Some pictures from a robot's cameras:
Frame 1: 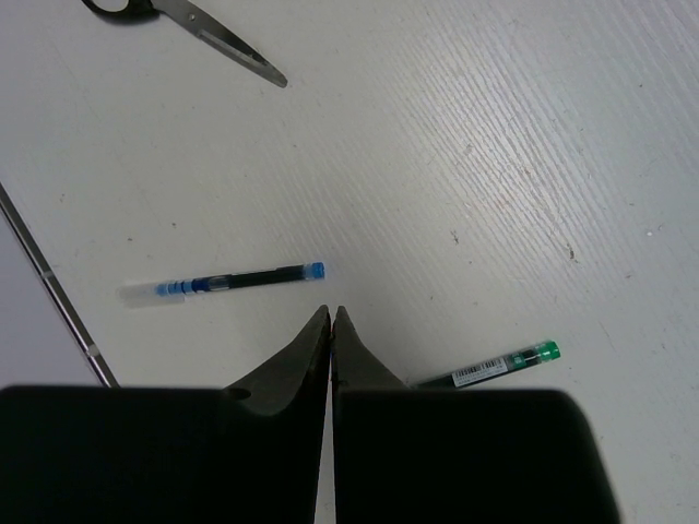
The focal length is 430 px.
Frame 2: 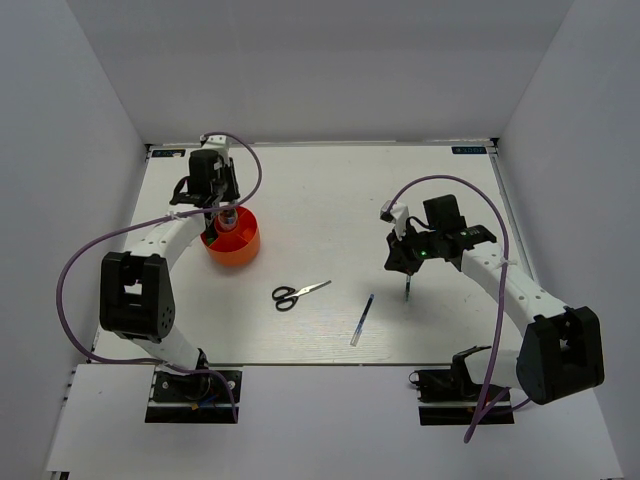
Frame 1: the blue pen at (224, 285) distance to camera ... 26.7 centimeters
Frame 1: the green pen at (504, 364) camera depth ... 23.5 centimeters
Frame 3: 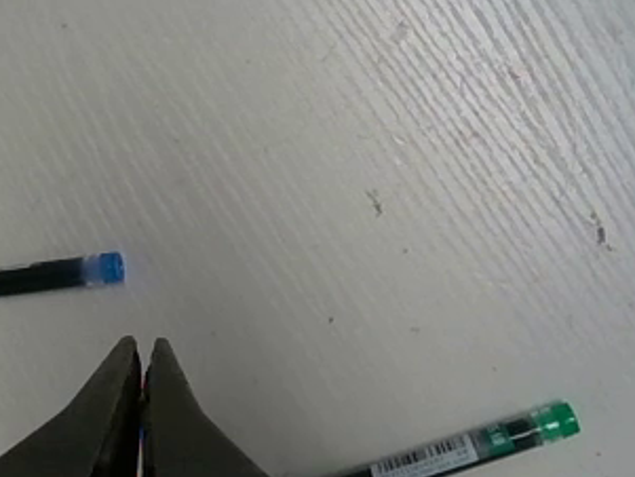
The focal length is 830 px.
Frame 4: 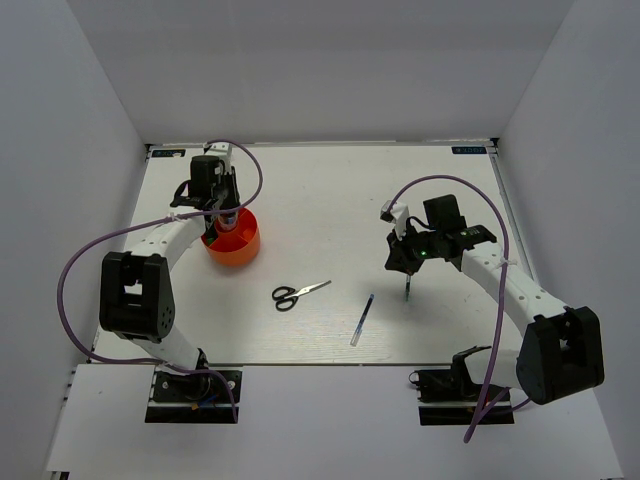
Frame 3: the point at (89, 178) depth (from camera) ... 25.0 centimeters
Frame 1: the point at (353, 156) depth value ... 24.8 centimeters
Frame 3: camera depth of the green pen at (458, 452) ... 24.4 centimeters
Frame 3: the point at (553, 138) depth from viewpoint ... 24.4 centimeters
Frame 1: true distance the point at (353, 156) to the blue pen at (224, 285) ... 11.2 centimeters
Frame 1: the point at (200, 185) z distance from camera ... 27.0 centimeters
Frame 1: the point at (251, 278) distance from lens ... 26.4 centimeters
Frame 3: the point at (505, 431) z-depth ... 24.4 centimeters
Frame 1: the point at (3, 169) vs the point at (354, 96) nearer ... the point at (354, 96)
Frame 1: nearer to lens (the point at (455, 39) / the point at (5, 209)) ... the point at (455, 39)
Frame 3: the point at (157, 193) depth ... 24.9 centimeters
